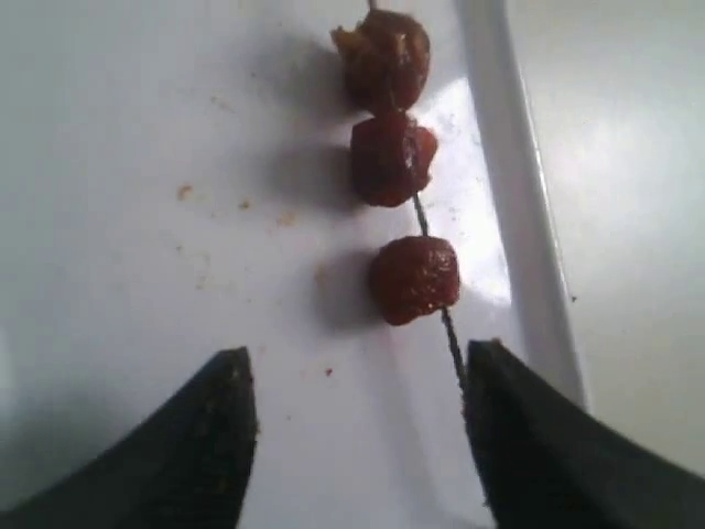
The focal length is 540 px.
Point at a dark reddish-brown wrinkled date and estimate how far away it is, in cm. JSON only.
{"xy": [414, 276], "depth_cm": 14.5}
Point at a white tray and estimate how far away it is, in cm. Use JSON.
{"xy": [136, 99], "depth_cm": 12.9}
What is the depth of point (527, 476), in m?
0.084
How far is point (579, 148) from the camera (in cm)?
23.4
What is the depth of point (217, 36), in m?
0.142
